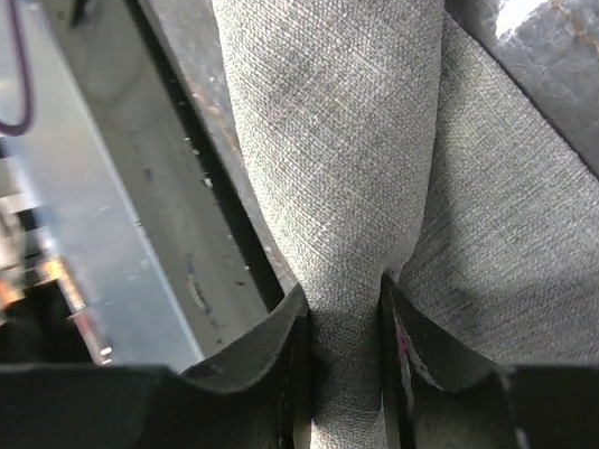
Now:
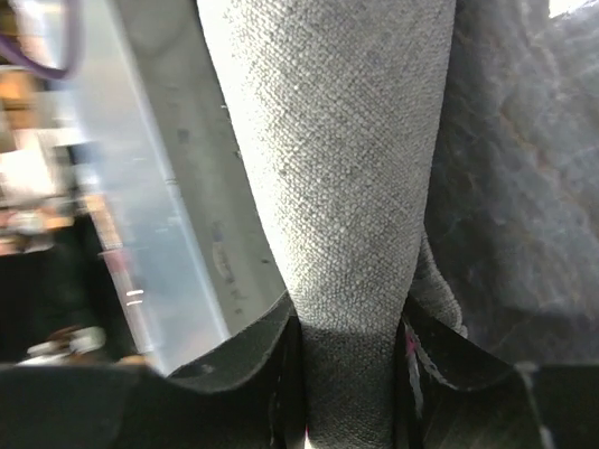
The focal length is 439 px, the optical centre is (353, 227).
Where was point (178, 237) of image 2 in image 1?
[148, 281]
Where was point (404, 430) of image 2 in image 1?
on the gripper
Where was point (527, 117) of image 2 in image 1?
[460, 92]
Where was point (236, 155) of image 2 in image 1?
[203, 182]
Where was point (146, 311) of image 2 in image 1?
hidden
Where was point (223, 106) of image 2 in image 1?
[187, 139]
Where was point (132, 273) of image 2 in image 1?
[98, 333]
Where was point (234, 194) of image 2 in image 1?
[204, 222]
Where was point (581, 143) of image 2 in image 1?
[506, 105]
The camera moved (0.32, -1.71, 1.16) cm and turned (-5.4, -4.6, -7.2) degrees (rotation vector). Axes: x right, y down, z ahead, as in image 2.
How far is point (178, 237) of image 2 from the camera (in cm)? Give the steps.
In image 1: (148, 281)
Lens distortion: small
Without the rotation = (148, 281) rotated by (5.4, 4.6, 7.2) degrees = (188, 215)
Disparity in y = 215 - 237 = -22 px
Pixels from centre = 215 - 227 = -12 px
Depth = (focal length * move down - pixels from centre * move ahead) / disparity = (439 * (-1.71) - (-12) * 1.16) / (-22) = (-750.69 - (-13.92)) / (-22) = -736.77 / (-22) = 33.5 cm
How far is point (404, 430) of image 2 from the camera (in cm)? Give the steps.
In image 1: it moves with the camera, so can't triangulate
Depth: about 9.4 cm
